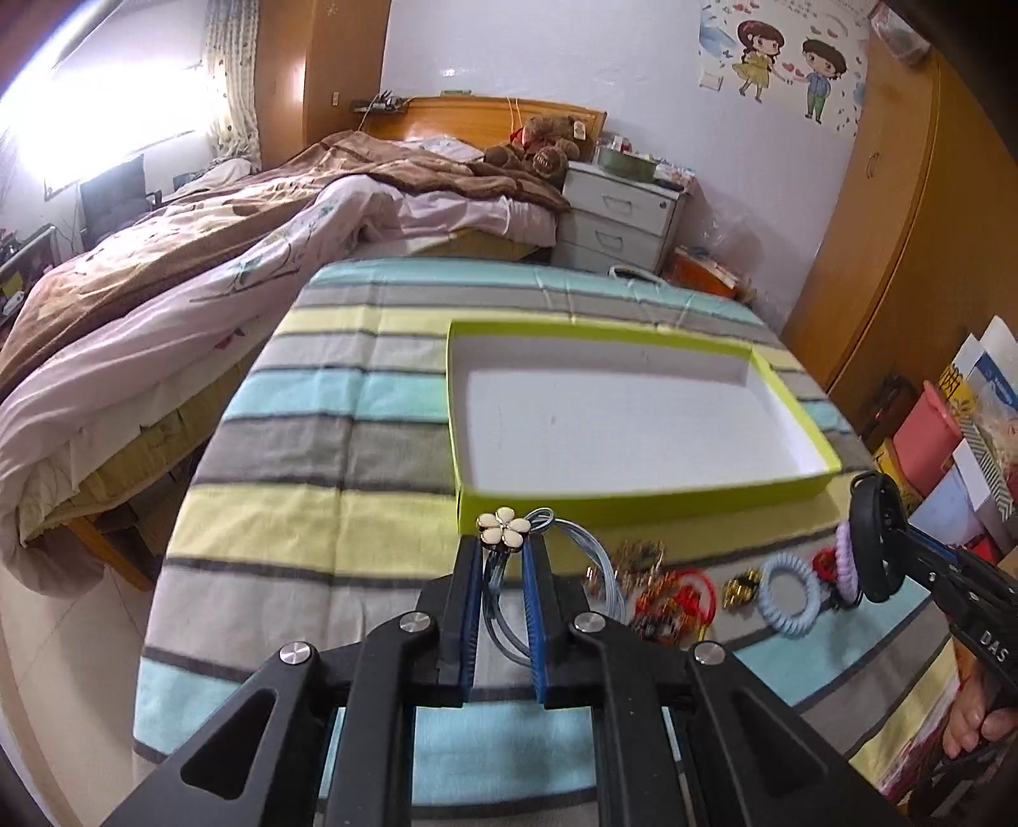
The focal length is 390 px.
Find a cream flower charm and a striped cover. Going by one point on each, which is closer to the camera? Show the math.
Cream flower charm: pixel (500, 527), depth ≈ 12.5 cm
Striped cover: pixel (316, 521), depth ≈ 17.4 cm
Depths: 12.5 < 17.4
Closer: cream flower charm
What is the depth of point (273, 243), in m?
0.52
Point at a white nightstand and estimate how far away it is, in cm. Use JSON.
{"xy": [620, 222], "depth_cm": 113.3}
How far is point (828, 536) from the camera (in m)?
0.21
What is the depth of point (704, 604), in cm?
17.3
